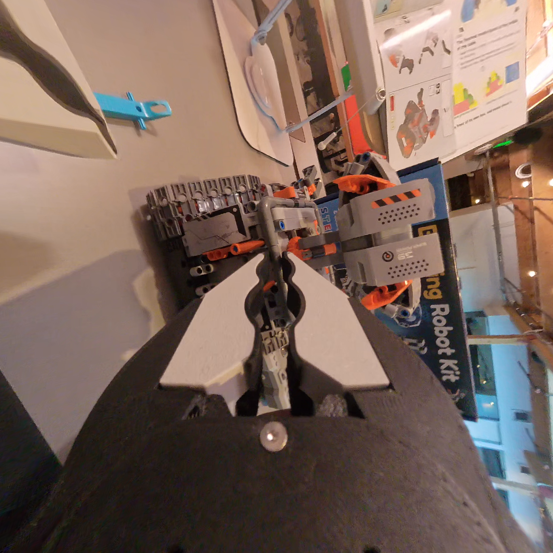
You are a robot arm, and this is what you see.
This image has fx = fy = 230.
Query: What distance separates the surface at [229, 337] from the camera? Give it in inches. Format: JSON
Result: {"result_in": 3.0}
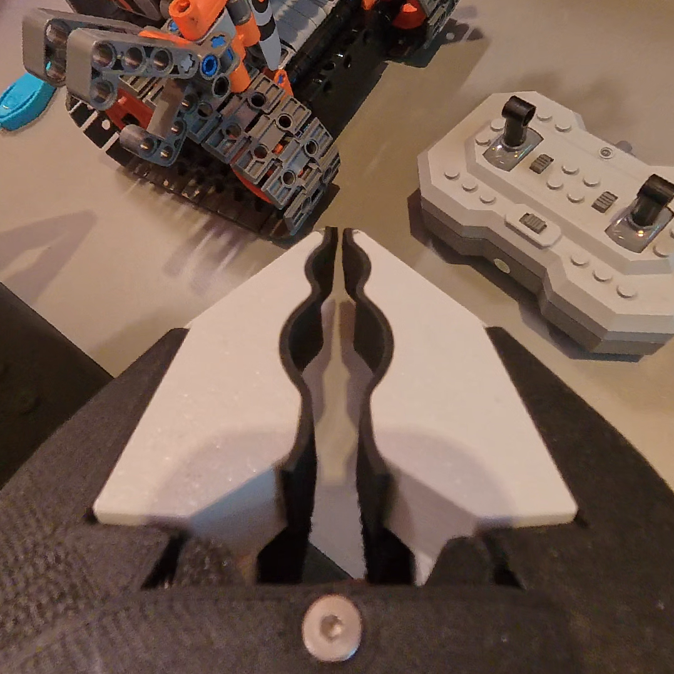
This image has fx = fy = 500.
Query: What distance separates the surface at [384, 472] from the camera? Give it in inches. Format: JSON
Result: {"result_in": 2.9}
